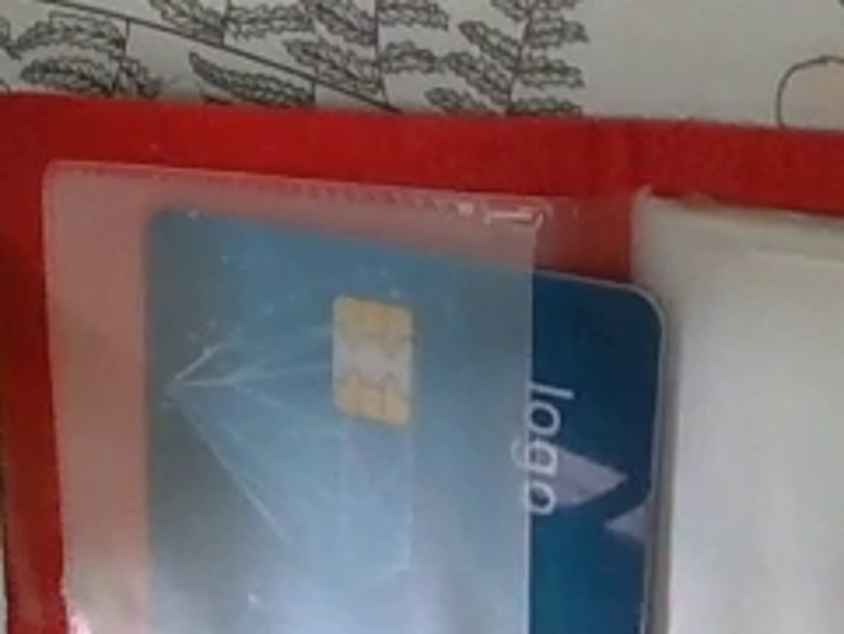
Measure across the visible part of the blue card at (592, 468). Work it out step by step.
Real size ≈ 1.1 cm
Endpoints: (525, 466), (651, 471)
Size in the image = √((651 - 525)² + (471 - 466)²) = 126 px
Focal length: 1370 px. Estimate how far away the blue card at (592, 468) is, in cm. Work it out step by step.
Distance = focal length × real size / size in the image = 1370 × 1.1 / 126 = 12.0 cm
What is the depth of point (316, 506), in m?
0.134
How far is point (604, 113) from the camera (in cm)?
11.7
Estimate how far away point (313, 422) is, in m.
0.133
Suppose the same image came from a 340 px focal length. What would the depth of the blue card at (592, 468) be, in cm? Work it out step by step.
Distance = focal length × real size / size in the image = 340 × 1.1 / 126 = 3.0 cm
